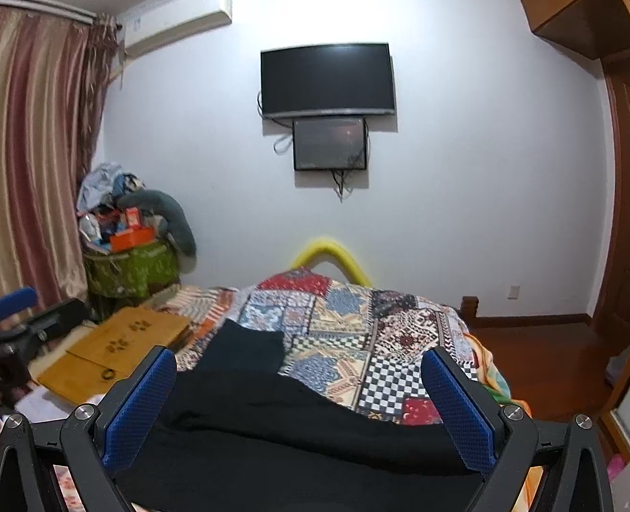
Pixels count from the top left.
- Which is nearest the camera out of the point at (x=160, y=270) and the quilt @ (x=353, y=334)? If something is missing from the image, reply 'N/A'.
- The quilt @ (x=353, y=334).
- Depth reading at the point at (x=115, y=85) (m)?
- 1.60 metres.
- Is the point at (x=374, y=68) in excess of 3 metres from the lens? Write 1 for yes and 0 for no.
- 0
